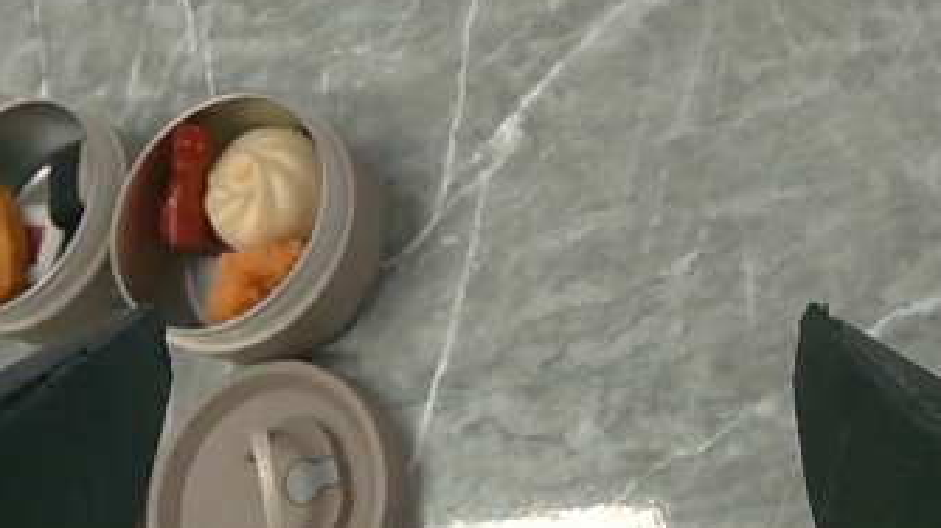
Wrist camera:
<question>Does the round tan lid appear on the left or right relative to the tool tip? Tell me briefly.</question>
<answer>For alignment with the round tan lid, the direction of travel is left.</answer>
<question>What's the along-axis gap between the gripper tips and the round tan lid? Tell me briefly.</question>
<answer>To be level with the round tan lid, the gripper must still advance 0.116 m.</answer>
